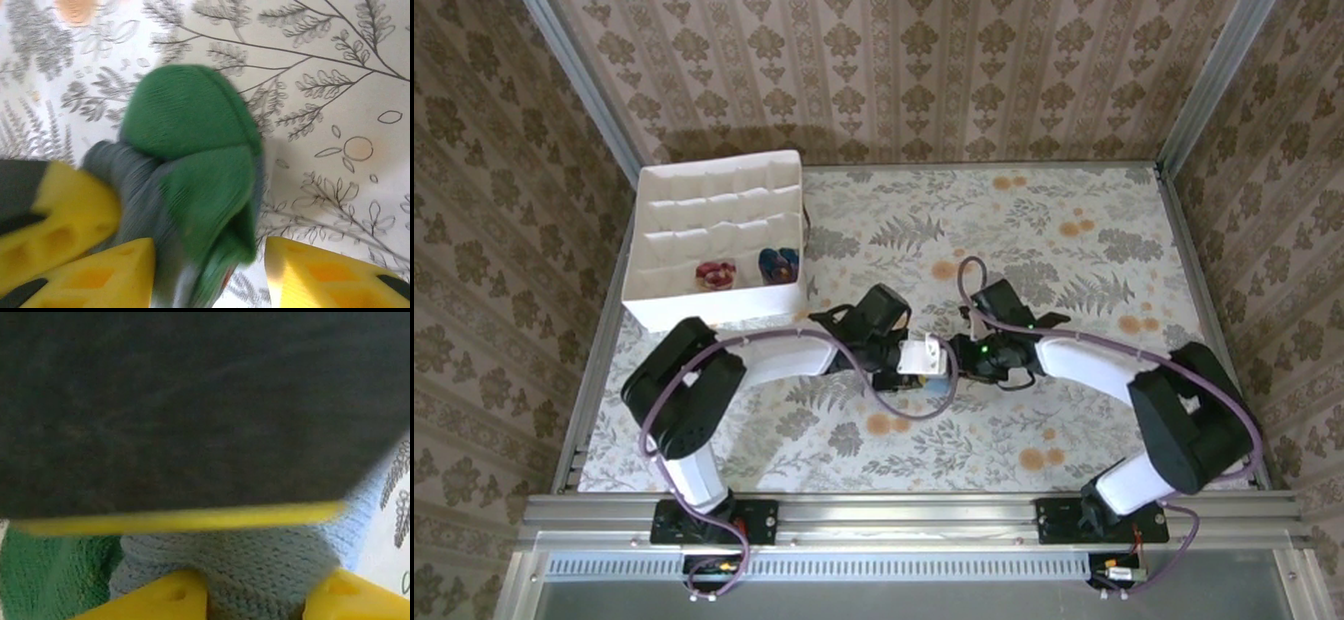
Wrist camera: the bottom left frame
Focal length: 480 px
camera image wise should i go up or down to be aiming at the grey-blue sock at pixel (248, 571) up
